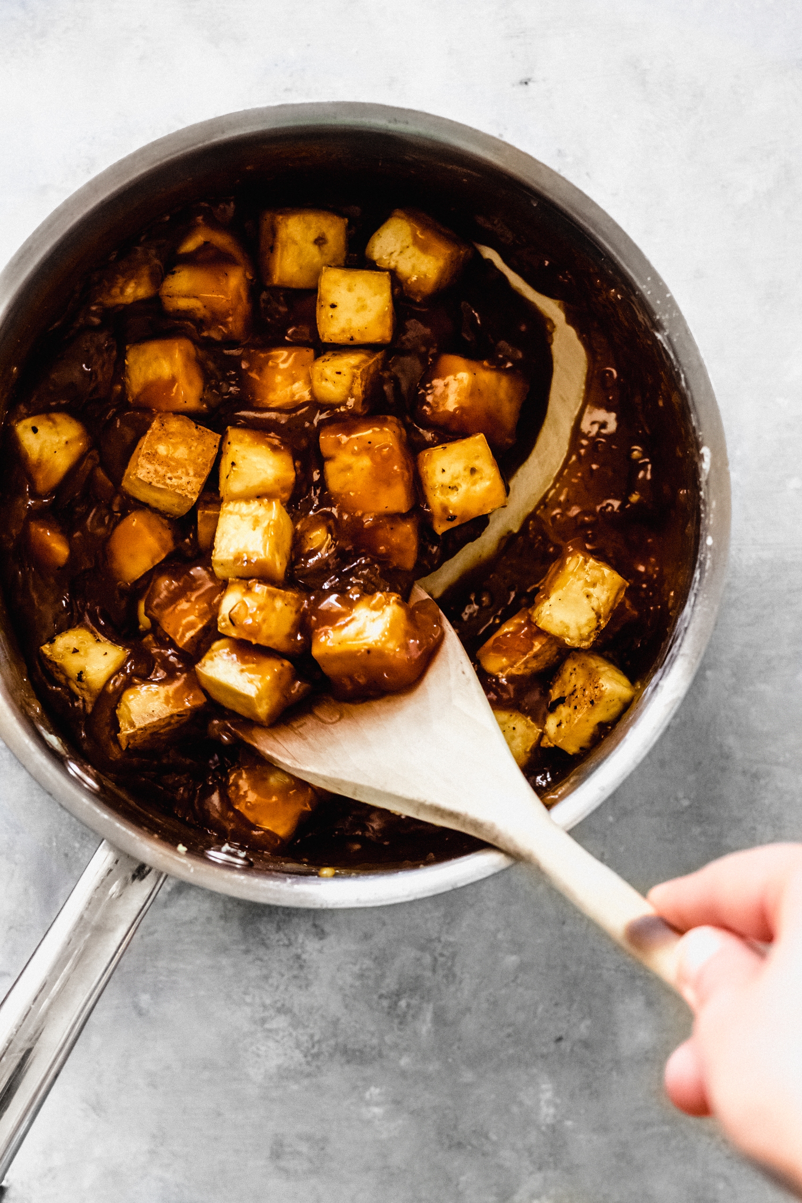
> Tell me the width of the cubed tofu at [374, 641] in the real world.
0.029 m
